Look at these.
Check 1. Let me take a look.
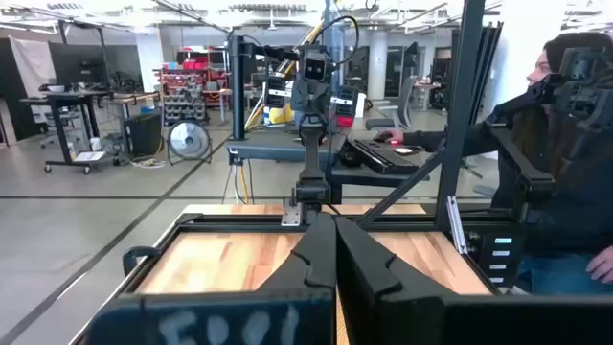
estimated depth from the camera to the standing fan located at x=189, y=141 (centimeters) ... 260
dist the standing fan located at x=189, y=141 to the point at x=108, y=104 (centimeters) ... 104
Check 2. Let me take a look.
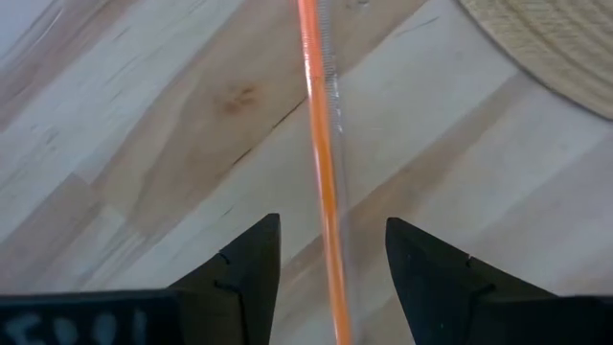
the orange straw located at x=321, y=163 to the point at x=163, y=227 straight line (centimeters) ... 7
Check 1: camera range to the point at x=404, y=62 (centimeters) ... 316
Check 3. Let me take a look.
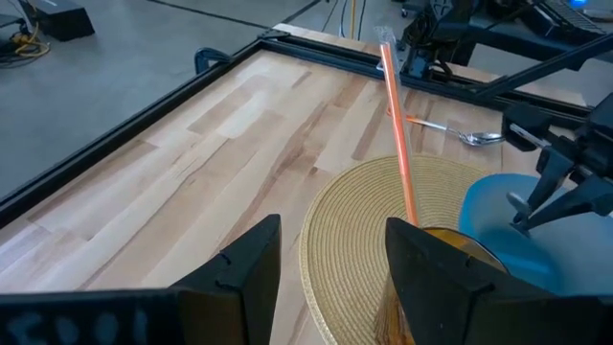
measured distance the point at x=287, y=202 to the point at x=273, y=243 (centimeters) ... 32
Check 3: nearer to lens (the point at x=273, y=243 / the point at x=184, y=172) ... point at x=273, y=243
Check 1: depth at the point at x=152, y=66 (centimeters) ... 341
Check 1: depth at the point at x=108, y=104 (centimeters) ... 293
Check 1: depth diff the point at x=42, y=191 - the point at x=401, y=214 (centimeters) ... 208
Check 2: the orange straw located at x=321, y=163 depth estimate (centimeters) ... 13
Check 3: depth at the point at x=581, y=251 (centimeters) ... 34
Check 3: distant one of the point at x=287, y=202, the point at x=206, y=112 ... point at x=206, y=112
